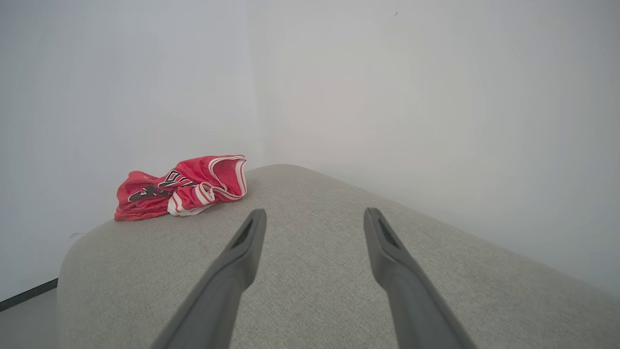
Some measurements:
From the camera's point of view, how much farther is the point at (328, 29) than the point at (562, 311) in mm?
356 mm
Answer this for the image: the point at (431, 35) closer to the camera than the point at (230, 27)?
Yes
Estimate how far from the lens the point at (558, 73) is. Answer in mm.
353 mm
